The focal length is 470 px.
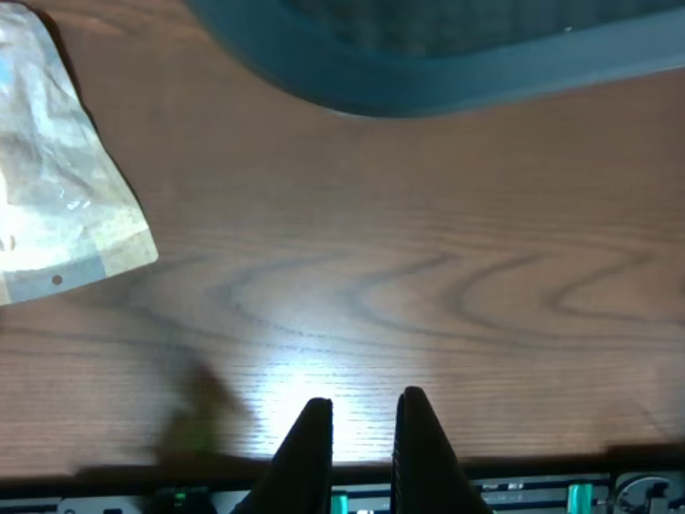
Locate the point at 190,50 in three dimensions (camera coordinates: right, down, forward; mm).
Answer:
(-126, -171, 381)

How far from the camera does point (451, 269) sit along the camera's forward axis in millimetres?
427

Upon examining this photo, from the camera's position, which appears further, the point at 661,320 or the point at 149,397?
the point at 661,320

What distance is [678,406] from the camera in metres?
0.469

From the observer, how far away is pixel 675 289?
17.86 inches

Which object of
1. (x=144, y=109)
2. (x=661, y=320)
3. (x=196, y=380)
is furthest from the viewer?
(x=661, y=320)

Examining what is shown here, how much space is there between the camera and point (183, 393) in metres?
0.413

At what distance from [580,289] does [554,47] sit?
36.1 centimetres

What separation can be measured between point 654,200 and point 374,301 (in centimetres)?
28.4

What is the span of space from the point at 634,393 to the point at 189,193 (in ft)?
1.535

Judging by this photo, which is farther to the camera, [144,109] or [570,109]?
[570,109]

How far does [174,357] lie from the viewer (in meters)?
0.409

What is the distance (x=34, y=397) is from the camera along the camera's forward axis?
39.9 centimetres

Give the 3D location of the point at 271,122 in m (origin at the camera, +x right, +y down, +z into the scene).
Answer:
(-0.060, -0.115, 0.395)

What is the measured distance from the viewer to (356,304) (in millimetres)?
421

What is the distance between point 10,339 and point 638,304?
0.577 metres

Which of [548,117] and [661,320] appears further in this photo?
[661,320]

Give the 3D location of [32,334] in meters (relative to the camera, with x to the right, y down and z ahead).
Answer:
(-0.268, 0.067, 0.393)

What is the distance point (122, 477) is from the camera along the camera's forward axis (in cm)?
41.6

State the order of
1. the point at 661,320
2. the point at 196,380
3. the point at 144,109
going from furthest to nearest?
the point at 661,320 > the point at 196,380 > the point at 144,109

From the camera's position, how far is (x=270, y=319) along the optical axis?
414 mm

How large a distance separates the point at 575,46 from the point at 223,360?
36.3cm

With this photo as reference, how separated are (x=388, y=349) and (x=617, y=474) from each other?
25.2 centimetres
